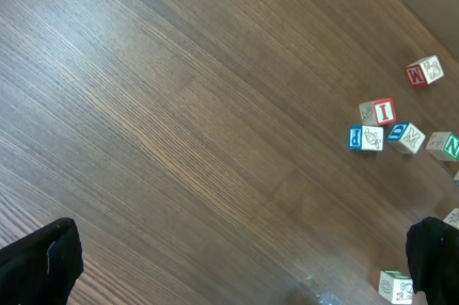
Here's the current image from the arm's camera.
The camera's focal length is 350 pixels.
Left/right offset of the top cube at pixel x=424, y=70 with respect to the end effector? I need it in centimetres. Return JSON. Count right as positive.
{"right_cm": 23.0}
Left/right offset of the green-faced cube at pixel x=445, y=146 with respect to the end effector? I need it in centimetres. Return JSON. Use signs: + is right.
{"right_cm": 25.9}
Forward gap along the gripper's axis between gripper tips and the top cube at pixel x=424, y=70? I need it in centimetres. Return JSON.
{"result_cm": 36.8}
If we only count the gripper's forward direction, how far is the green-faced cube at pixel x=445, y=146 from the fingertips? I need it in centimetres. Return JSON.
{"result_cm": 32.4}
